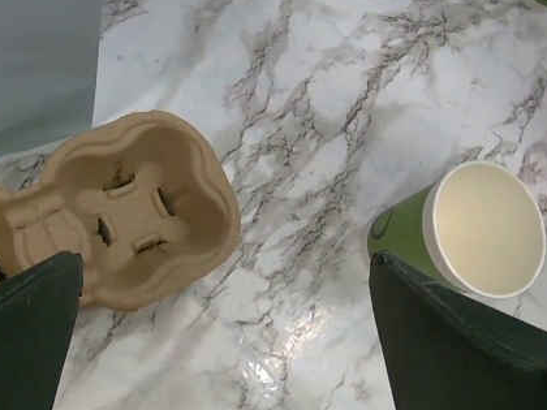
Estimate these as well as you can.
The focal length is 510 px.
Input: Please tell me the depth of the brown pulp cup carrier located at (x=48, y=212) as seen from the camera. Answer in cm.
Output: 27.3 cm.
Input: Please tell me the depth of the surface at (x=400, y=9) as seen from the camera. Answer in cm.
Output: 48.9 cm.
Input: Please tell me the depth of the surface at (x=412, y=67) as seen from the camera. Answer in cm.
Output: 48.0 cm.
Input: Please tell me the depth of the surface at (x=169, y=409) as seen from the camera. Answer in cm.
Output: 34.0 cm.
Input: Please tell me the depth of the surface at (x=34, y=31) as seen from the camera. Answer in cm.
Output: 21.3 cm.
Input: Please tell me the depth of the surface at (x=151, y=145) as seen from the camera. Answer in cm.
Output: 31.6 cm.
